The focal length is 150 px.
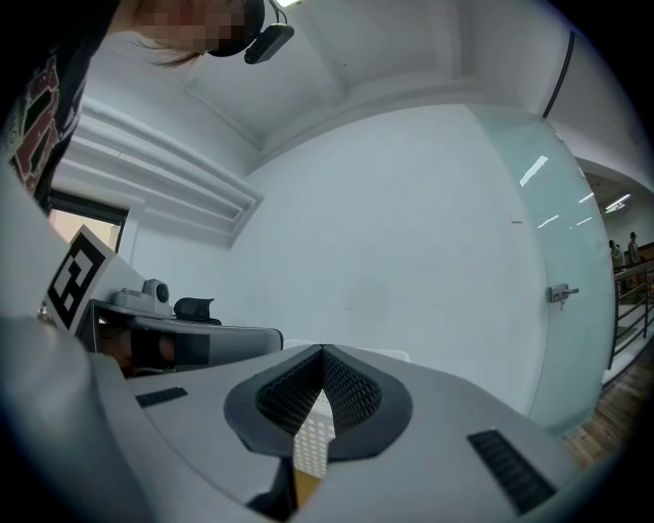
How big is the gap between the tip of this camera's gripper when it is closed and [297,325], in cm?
96.3

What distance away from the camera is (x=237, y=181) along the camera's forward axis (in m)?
1.065

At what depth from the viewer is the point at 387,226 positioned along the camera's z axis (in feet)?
2.705

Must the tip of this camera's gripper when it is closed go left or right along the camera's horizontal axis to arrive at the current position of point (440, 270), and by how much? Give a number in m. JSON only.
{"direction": "right", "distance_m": 0.589}

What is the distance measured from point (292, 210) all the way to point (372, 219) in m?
0.617

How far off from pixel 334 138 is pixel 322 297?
4.204 ft

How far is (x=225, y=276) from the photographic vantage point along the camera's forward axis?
4.671 feet

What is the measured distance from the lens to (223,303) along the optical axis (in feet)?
4.509

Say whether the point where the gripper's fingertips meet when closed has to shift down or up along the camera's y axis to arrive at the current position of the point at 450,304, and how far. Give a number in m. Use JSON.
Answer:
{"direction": "down", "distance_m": 0.139}

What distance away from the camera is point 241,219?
145.1 cm

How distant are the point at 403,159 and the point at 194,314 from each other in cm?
172.6

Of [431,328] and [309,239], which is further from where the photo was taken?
[309,239]

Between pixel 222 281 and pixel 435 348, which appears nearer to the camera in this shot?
pixel 435 348

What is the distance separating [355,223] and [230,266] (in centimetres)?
127.9

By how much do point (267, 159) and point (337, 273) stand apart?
1.754 metres

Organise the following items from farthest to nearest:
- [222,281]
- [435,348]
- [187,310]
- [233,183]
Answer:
[222,281] → [233,183] → [187,310] → [435,348]

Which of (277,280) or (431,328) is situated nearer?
(431,328)

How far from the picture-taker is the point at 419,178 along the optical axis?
0.768 m

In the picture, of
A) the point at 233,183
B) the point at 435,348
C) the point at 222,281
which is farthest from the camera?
the point at 222,281

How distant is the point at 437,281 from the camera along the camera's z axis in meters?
0.678

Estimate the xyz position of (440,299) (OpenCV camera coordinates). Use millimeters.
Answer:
(574, 168, 660)

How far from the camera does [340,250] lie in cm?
93.0

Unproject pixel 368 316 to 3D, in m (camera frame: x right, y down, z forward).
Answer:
(0.232, 0.273, 0.806)

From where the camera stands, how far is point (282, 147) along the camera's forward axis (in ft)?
5.153

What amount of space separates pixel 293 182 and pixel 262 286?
2.956 feet

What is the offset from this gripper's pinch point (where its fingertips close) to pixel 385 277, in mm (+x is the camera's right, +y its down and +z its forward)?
(328, 7, 690)

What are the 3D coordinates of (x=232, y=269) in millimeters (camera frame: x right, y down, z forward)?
(-925, 29, 1399)
